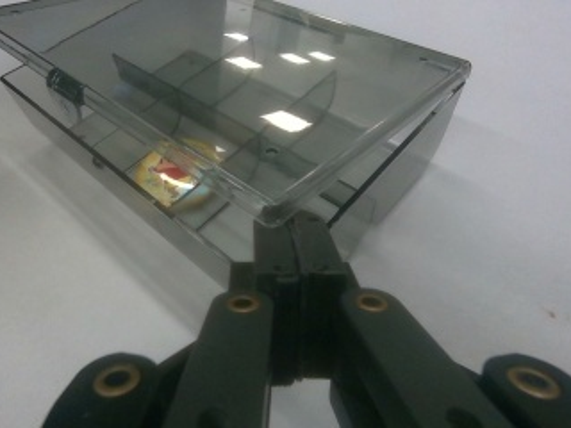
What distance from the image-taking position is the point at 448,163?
199mm

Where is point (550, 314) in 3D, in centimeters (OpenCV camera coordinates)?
(9.8, 3.7, 15.2)

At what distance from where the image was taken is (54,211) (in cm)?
18.8

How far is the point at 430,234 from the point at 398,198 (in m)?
0.021

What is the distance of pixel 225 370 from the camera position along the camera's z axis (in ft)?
0.175

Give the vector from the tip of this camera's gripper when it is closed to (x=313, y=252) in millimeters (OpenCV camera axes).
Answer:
(7, 2, -30)

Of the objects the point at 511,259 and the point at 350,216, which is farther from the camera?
the point at 511,259

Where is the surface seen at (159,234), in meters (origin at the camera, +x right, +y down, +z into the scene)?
(-0.059, 0.010, 0.177)

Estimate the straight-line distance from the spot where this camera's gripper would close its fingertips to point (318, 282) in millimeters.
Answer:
38

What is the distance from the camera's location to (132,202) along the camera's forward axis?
0.533ft

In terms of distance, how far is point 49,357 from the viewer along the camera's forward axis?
0.144 metres

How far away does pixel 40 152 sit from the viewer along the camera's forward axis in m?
0.214

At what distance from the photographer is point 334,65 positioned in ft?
0.621

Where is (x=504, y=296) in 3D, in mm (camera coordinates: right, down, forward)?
(84, 32, 157)

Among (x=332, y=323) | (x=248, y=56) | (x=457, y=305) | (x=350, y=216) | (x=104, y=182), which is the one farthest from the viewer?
(x=248, y=56)

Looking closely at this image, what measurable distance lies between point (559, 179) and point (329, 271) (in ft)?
0.547

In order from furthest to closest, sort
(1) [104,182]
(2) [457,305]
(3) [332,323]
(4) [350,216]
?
(1) [104,182] → (2) [457,305] → (4) [350,216] → (3) [332,323]

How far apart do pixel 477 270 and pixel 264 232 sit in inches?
4.35

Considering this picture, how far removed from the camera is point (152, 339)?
5.85 inches

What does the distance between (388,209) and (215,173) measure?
99mm

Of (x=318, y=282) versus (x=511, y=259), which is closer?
(x=318, y=282)

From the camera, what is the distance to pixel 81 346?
0.482 feet

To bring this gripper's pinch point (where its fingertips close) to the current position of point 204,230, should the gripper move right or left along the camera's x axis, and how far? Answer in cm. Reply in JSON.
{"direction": "left", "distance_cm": 3.6}

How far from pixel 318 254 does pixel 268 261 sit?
11 millimetres

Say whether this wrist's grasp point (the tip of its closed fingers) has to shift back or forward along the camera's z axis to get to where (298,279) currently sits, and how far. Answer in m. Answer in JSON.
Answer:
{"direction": "back", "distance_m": 0.035}

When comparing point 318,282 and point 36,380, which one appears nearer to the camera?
point 318,282

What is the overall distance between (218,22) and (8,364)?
0.651 ft
